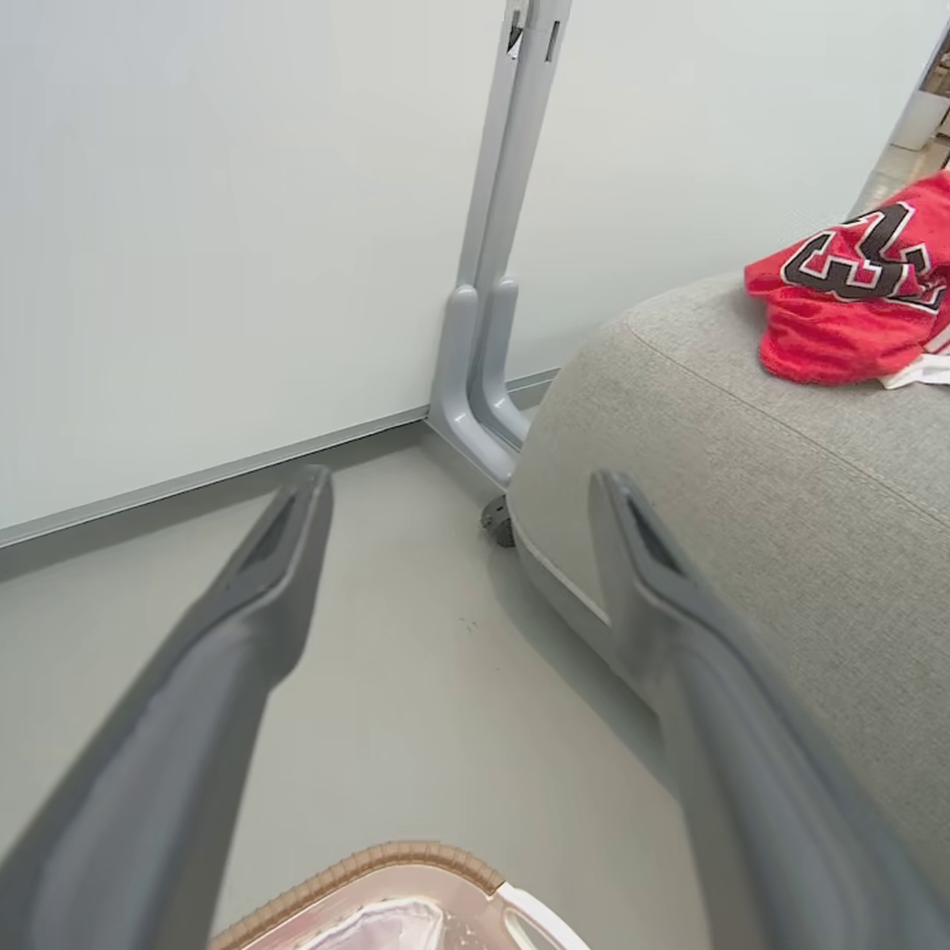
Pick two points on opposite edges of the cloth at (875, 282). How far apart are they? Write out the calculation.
Real span ≈ 10.6 cm
Endpoints: (858, 218), (899, 372)
Span in the image = √((899 − 858)² + (372 − 218)²) = 159 px
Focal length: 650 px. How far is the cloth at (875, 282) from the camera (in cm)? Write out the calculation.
Depth = focal length × real span ÷ span in the image = 650 × 10.6 ÷ 159 = 43.3 cm
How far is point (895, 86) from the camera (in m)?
1.12
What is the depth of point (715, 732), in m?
0.07
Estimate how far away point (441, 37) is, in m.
0.55
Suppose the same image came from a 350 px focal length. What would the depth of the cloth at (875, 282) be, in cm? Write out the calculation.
Depth = focal length × real span ÷ span in the image = 350 × 10.6 ÷ 159 = 23.3 cm
